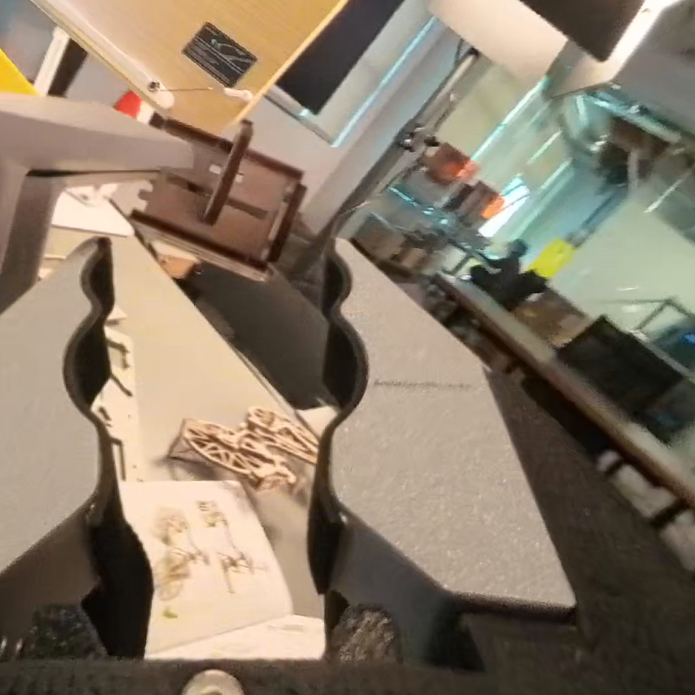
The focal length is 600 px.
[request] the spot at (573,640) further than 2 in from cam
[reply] Yes
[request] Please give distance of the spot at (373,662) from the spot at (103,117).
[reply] Looks like 4.6 in.
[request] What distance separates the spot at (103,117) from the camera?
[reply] Somewhere near 4.8 in.
